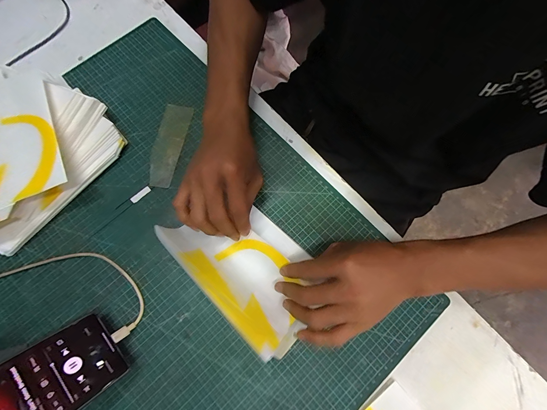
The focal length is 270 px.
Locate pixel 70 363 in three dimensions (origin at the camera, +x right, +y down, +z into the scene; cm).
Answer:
(-19.9, 15.5, 26.4)

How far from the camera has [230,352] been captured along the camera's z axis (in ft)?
0.999

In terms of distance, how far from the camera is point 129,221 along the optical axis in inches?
13.68

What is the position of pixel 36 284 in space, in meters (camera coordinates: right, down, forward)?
(-0.290, 0.097, 0.330)

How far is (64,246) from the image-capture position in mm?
340

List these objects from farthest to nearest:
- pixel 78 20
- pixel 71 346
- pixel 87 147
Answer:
pixel 78 20 → pixel 87 147 → pixel 71 346

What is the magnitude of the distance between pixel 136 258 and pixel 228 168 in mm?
178

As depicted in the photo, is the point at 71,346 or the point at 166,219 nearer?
the point at 71,346

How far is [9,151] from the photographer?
1.072 feet

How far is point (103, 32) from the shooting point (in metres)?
0.434

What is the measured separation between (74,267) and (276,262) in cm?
25.1

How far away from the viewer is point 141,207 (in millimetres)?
351

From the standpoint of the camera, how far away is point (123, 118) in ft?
1.275

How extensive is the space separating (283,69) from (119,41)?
2.547 ft

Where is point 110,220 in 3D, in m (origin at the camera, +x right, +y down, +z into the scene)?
(-0.211, 0.020, 0.349)

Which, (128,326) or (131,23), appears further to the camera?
(131,23)

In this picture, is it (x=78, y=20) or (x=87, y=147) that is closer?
(x=87, y=147)

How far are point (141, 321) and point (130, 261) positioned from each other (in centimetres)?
7.2

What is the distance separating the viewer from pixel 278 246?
13.10 inches

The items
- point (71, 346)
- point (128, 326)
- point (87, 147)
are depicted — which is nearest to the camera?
point (71, 346)

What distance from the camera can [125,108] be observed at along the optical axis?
1.290 ft

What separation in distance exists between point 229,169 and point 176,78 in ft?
0.772

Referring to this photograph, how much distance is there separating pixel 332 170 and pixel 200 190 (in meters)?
0.180
